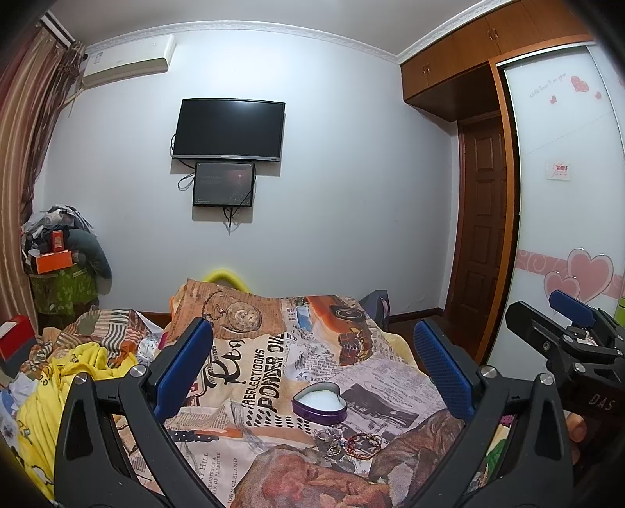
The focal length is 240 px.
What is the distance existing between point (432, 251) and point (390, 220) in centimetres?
60.8

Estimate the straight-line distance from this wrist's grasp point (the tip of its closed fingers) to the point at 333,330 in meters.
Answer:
0.752

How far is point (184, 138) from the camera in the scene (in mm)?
1270

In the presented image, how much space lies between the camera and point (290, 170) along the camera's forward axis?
159.2 centimetres

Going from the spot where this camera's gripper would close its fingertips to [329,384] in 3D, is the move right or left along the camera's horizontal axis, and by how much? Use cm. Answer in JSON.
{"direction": "right", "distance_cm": 3.3}

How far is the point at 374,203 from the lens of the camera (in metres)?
1.830

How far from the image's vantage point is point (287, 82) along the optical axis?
4.797 ft

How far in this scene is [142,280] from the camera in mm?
1384

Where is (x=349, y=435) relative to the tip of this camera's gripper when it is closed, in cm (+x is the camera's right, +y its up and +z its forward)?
(6.2, -27.8, 19.0)

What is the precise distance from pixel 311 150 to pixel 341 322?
1.237m

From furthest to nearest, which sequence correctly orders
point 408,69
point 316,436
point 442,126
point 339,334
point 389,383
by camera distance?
point 442,126
point 408,69
point 339,334
point 389,383
point 316,436

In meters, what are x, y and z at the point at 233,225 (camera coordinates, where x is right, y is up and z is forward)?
(-0.532, 0.179, 1.540)

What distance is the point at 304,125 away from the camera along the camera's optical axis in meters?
1.563

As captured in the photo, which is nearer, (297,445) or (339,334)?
(297,445)

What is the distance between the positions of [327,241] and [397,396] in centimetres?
139.7

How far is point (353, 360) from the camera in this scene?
594mm

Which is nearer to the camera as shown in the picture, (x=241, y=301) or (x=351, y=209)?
(x=241, y=301)

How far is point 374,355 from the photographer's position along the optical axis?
23.85 inches

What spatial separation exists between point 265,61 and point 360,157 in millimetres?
1076

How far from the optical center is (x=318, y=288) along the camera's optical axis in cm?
180.2

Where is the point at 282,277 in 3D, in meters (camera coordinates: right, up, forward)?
(-0.220, -0.182, 1.703)

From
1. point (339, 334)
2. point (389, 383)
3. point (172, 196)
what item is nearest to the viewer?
point (389, 383)

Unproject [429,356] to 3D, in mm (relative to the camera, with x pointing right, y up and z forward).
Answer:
(52, -47, 92)

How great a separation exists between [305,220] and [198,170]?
0.809 m

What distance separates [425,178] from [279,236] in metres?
1.406

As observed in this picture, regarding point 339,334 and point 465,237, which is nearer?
point 339,334

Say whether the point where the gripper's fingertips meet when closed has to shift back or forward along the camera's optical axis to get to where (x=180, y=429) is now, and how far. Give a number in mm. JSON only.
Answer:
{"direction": "forward", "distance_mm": 123}
